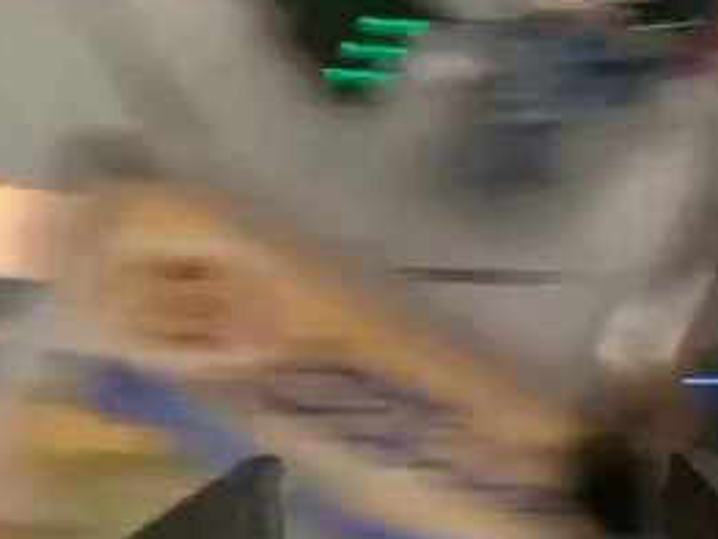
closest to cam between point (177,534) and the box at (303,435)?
point (177,534)

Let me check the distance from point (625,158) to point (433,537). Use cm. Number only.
345.4

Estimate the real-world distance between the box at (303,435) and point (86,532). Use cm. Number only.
11.0

